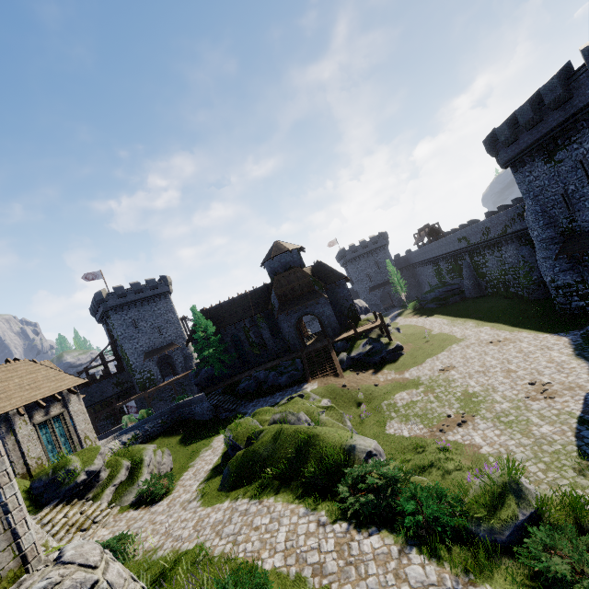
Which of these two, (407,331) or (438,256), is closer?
(407,331)

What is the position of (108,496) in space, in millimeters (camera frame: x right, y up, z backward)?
(-9873, -10702, -15602)

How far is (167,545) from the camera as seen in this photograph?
35.4ft

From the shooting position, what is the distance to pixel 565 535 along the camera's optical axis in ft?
21.5

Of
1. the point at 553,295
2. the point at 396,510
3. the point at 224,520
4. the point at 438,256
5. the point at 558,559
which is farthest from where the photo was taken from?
the point at 438,256

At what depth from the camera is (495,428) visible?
14359mm

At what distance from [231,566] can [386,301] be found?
71983mm

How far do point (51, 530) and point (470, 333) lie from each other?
33.2m

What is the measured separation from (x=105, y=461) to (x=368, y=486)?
16032 millimetres

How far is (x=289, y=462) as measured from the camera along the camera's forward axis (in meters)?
12.5

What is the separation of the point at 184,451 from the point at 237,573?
17.6 m

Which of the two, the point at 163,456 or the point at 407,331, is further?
the point at 407,331

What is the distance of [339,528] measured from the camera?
8852mm

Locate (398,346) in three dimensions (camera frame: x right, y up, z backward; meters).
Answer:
(10.67, -5.31, -30.08)

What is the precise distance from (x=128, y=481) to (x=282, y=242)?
29977 millimetres

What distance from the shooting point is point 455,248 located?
4675 centimetres

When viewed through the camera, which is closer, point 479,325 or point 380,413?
point 380,413

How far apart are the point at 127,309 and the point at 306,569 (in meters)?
48.9

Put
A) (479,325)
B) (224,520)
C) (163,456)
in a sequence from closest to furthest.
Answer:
(224,520)
(163,456)
(479,325)

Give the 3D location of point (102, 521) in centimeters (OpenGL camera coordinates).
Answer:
(-918, -1085, -1409)

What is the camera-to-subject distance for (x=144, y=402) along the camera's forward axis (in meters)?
45.2

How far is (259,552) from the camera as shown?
8.78 metres

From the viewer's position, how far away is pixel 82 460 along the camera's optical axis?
1664 centimetres
